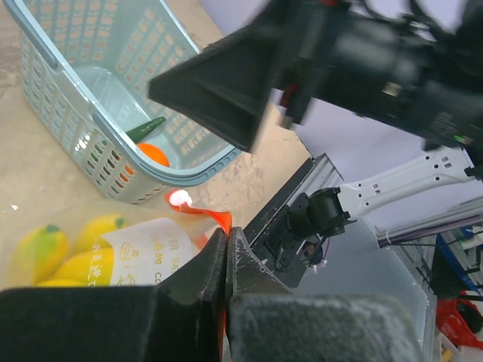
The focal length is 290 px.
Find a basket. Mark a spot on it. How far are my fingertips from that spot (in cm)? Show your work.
Where the fingertips would meet: pixel (229, 233), depth ≈ 14.8 cm
Basket: pixel (93, 53), depth ≈ 45.9 cm
Ahead = object depth − fingertip depth = 45.9 − 14.8 = 31.1 cm
Right of the fingertips ≈ -23.3 cm
Down from the fingertips ≈ -23.1 cm
Distance = √(ahead² + right² + down²) = √(31.1² + (-23.3)² + (-23.1)²) = 45.2 cm
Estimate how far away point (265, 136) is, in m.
0.718
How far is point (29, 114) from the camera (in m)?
0.401
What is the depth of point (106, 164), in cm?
35.0
